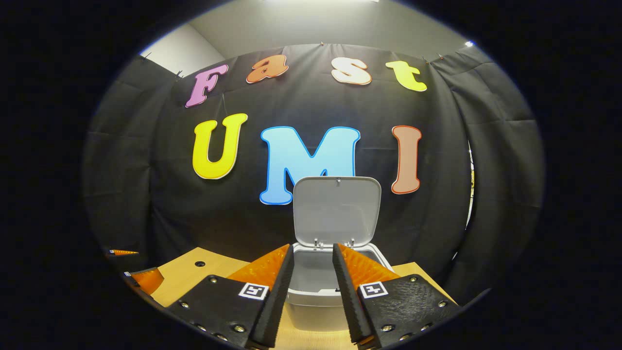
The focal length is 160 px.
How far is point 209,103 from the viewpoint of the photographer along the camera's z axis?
1.699 feet

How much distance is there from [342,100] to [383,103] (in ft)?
0.542

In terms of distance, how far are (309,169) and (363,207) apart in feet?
0.773

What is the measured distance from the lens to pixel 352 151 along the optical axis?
1.596 feet

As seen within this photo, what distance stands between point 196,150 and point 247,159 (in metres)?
0.279

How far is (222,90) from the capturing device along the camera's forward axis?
52.1 cm

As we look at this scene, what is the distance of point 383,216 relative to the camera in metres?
0.520

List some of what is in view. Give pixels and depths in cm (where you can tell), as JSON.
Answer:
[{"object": "table", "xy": [189, 275]}, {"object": "bin", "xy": [316, 296], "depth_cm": 18.5}]

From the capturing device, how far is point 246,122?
20.19 inches

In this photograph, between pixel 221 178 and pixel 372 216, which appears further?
pixel 221 178

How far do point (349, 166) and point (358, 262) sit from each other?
41.2cm

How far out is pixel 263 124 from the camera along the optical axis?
50.7cm

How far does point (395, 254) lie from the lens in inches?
20.92

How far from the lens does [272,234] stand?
0.535 meters

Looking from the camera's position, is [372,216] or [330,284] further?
[330,284]

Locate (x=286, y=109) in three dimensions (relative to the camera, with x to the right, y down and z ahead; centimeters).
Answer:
(-9.6, -29.4, 50.5)

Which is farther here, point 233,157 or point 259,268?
point 233,157

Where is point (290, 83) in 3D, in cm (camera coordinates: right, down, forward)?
(-9.2, -44.8, 51.2)
